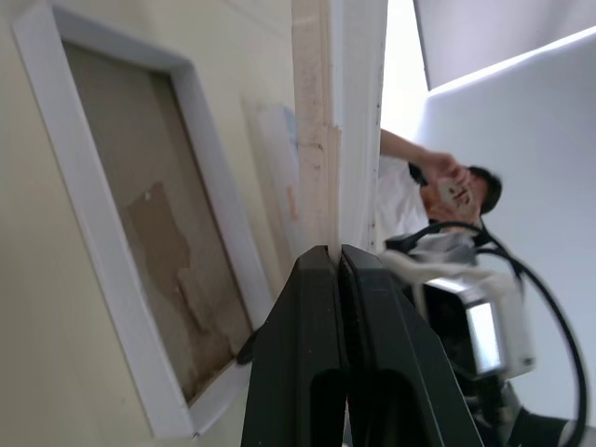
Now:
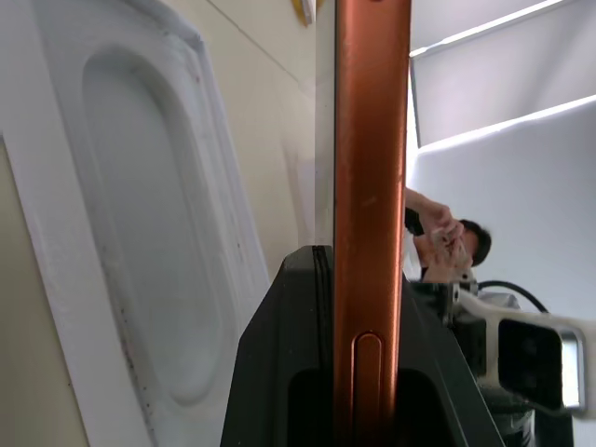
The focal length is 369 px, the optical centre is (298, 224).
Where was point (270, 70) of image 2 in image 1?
[224, 15]
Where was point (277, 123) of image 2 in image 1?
[234, 72]
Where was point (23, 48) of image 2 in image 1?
out of view
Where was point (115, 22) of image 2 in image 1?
out of view
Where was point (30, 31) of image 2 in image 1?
out of view
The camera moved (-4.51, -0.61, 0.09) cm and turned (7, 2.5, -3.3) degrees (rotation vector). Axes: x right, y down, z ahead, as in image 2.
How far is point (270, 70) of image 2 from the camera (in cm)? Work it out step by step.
Match in image 1: (224, 15)
Lens distortion: small
Without the rotation = (224, 15) rotated by (-7, -2.5, 3.3) degrees = (222, 65)
Shift in x = 222 - 270 = -48 px
Pixels from centre = 222 - 298 = -76 px
Depth = (focal length × move right - pixels from centre × move ahead) / shift = (369 × (-4.51) - (-76) × 0.09) / (-48) = (-1664.19 - (-6.84)) / (-48) = -1657.35 / (-48) = 34.5 cm
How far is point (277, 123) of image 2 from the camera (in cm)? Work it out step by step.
Match in image 1: (234, 72)
Lens distortion: small
Without the rotation = (234, 72) rotated by (-7, -2.5, 3.3) degrees = (228, 118)
Shift in x = 228 - 277 = -49 px
Pixels from centre = 228 - 298 = -70 px
Depth = (focal length × move right - pixels from centre × move ahead) / shift = (369 × (-4.51) - (-70) × 0.09) / (-49) = (-1664.19 - (-6.3)) / (-49) = -1657.89 / (-49) = 33.8 cm
